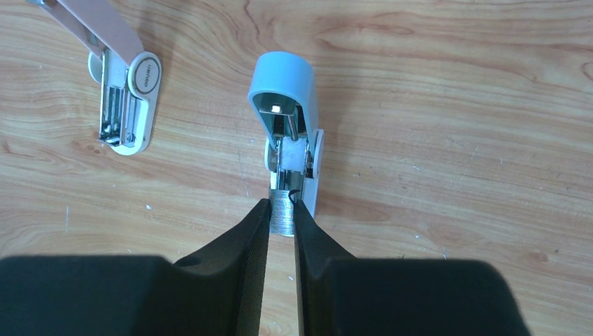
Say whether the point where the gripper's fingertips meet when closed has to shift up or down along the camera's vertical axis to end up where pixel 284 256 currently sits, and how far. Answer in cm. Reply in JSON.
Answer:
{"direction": "down", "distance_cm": 3.8}

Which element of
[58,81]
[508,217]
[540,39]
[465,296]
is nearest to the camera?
[465,296]

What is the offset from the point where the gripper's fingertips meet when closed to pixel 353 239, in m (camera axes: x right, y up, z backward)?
(0.042, -0.025, -0.031)

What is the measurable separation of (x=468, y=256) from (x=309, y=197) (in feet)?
0.318

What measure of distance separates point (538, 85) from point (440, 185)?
2.58 inches

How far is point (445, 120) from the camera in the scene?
0.156m

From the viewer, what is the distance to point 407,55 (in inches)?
6.02

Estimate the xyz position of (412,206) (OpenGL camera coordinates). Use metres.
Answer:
(0.067, -0.022, -0.169)

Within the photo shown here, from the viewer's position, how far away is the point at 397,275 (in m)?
0.032

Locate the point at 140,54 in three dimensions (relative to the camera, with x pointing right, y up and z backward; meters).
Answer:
(-0.081, 0.059, -0.158)

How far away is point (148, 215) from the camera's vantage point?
205mm

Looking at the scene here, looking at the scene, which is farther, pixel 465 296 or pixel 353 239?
pixel 353 239

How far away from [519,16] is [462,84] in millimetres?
37

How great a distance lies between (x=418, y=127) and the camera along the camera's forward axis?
0.524 feet

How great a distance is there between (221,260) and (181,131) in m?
0.131

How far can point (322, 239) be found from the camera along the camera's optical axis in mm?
94

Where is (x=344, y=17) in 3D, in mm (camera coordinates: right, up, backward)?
(26, 76, -154)

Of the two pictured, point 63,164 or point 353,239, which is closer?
point 353,239

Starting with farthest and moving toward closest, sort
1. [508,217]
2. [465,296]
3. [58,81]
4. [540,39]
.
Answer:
[58,81] > [508,217] > [540,39] > [465,296]

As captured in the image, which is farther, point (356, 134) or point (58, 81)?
point (58, 81)

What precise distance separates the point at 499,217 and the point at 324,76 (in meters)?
0.122

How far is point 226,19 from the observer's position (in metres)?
0.166

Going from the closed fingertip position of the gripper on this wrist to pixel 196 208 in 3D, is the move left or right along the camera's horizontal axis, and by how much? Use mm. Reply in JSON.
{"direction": "left", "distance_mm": 57}

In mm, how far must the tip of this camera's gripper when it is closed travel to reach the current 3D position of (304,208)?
23

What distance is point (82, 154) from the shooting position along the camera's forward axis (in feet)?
0.669

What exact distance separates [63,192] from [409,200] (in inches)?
9.27

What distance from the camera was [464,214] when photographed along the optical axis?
0.165 m
